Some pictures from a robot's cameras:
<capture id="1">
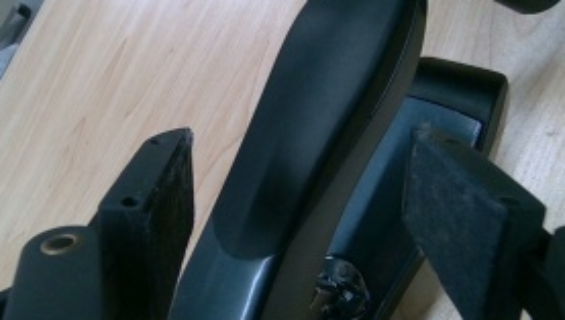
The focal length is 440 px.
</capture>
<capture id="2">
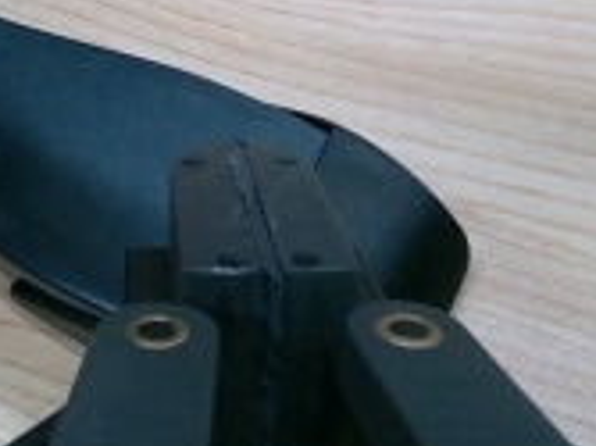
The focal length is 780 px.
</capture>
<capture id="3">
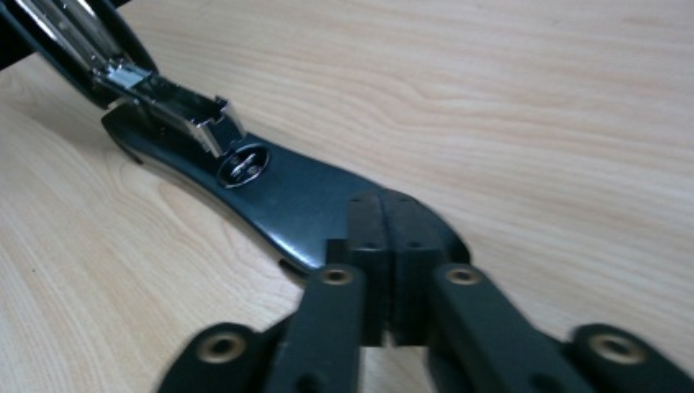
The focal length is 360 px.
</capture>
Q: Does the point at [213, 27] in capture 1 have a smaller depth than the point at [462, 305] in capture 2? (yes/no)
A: No.
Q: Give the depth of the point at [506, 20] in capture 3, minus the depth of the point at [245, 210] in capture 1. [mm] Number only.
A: 116
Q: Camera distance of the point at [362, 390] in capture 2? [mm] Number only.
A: 66
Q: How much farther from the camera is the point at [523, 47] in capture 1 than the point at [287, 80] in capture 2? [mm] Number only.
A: 33
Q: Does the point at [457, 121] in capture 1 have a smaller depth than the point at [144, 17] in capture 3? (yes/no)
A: Yes.
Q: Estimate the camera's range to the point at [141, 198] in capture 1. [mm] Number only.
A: 73
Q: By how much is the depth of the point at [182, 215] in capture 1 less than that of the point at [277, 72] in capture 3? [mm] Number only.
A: 162
